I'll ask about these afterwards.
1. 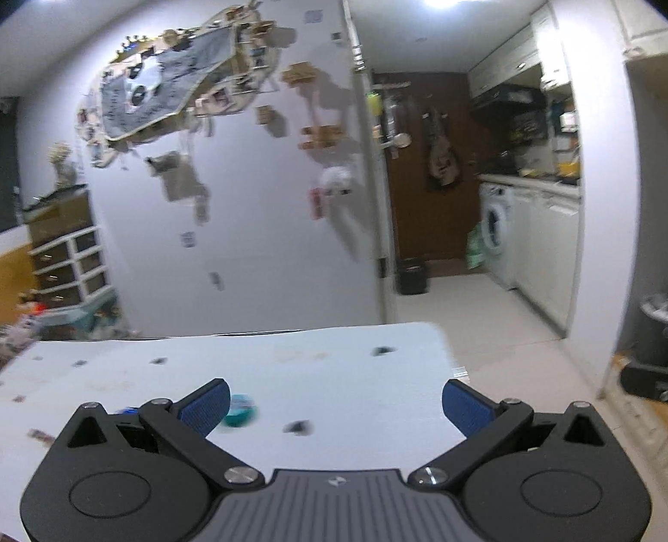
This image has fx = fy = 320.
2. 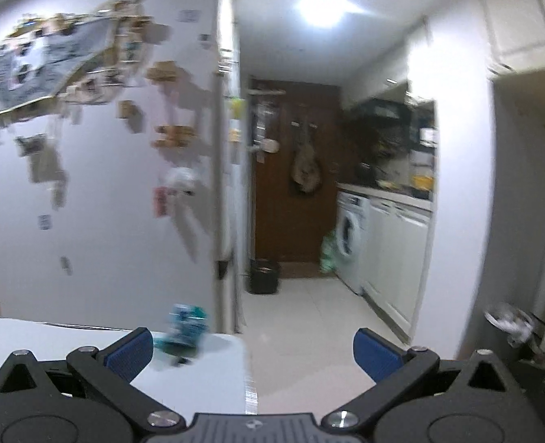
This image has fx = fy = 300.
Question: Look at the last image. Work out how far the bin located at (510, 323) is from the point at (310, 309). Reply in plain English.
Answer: My estimate is 153.9 centimeters.

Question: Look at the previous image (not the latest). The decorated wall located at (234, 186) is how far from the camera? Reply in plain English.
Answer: Around 105.4 centimeters.

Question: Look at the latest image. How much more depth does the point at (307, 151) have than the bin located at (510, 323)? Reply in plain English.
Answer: My estimate is 216.0 centimeters.

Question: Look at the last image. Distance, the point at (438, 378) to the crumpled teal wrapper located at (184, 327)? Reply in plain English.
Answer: They're about 42.8 centimeters apart.

